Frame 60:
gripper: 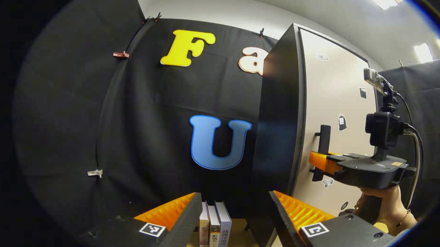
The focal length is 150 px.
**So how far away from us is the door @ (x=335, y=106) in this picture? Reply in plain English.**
Approximately 32.5 centimetres.

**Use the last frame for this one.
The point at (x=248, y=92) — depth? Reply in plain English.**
Looks like 79.5 centimetres.

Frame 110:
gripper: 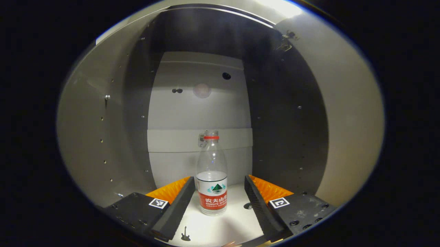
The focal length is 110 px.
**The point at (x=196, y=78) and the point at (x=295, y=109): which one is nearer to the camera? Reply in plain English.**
Pretty sure it's the point at (x=295, y=109).

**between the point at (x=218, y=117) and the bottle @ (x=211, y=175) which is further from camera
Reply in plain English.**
It would be the point at (x=218, y=117).

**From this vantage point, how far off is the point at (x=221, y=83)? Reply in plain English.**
38.2 centimetres, roughly.

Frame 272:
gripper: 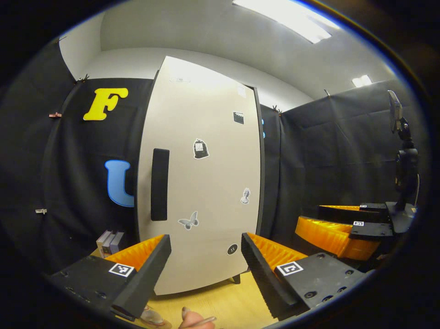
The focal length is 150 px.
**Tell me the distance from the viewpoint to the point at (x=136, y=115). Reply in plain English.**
Roughly 77.4 centimetres.

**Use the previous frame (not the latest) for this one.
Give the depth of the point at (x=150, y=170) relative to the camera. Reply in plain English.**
About 25.3 centimetres from the camera.

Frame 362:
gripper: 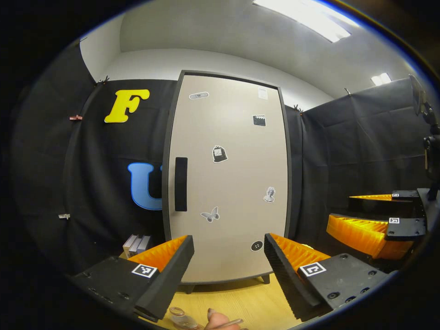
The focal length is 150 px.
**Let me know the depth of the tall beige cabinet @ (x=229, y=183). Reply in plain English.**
Around 40.6 centimetres.

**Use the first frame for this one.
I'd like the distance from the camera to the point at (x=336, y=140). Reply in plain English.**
Its depth is about 32.1 centimetres.

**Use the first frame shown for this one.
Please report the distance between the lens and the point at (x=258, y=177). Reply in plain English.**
Looks like 53.2 centimetres.

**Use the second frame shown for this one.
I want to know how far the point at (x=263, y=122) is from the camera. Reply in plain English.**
Estimated at 32.5 centimetres.

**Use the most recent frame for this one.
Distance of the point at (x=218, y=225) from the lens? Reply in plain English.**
Around 38.3 centimetres.

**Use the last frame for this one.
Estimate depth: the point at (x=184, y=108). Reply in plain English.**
The point at (x=184, y=108) sits about 40.8 centimetres away.

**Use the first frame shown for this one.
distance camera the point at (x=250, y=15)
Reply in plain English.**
Looks like 101.1 centimetres.

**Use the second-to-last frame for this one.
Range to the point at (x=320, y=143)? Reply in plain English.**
Estimated at 93.7 centimetres.

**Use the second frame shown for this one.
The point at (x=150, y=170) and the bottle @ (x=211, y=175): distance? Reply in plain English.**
They're about 21.1 centimetres apart.

